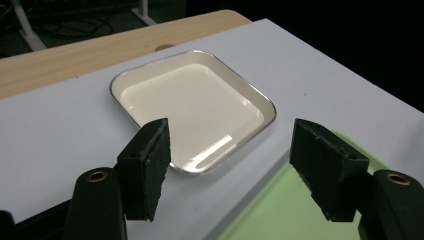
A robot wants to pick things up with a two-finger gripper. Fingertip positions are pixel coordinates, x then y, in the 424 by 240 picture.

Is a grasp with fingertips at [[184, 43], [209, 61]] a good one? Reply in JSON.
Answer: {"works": false, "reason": "finger_hits_object"}

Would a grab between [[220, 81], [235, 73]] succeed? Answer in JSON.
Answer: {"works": true}

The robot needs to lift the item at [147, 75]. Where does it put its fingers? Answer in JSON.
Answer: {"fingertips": [[231, 136], [251, 155]]}

